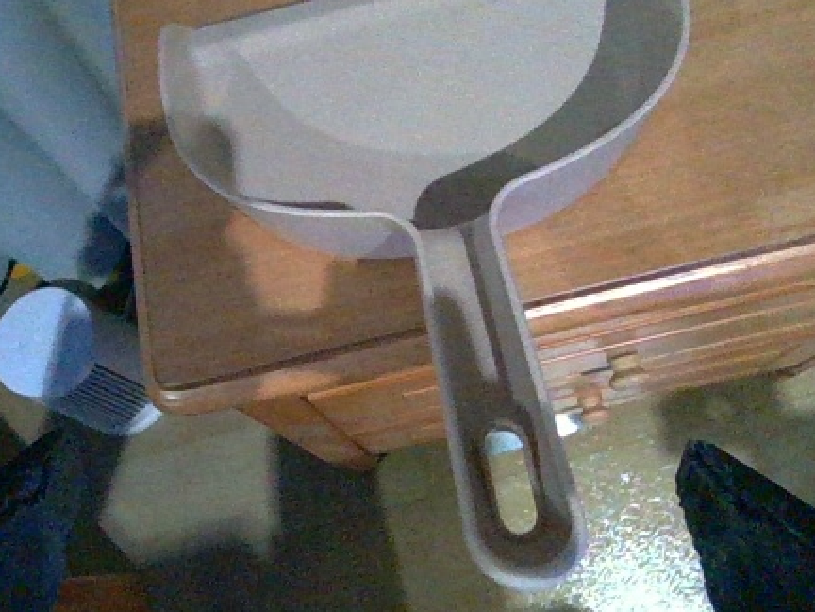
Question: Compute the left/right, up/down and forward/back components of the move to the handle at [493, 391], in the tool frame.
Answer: Right 47 mm; down 70 mm; forward 109 mm.

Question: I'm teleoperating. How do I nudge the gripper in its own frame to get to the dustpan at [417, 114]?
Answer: Right 40 mm; down 27 mm; forward 261 mm.

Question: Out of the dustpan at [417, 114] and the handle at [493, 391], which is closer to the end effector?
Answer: The handle.

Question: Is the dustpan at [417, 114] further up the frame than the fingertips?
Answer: Yes.

